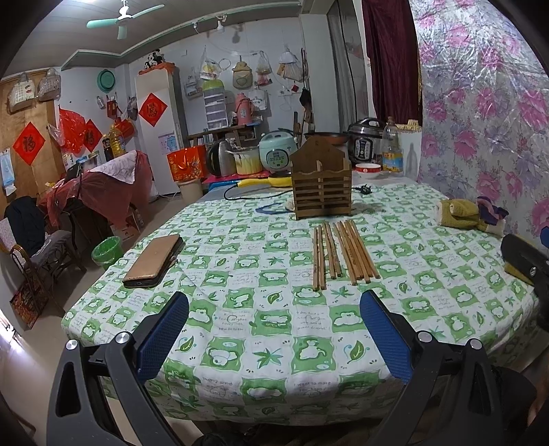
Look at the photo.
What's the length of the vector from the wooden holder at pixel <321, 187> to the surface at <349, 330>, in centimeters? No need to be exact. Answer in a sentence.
The wooden holder at pixel <321, 187> and the surface at <349, 330> sit about 35 cm from each other.

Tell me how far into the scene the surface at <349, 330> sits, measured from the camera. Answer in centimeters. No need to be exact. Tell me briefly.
The surface at <349, 330> is at a depth of 21 cm.

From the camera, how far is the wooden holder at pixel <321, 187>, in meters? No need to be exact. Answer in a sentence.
In camera coordinates, the wooden holder at pixel <321, 187> has a depth of 0.48 m.

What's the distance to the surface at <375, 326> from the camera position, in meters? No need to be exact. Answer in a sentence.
Measured from the camera, the surface at <375, 326> is 0.09 m away.

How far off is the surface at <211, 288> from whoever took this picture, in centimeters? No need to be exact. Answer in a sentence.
The distance from the camera to the surface at <211, 288> is 30 cm.

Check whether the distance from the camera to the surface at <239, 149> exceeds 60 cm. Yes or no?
Yes.

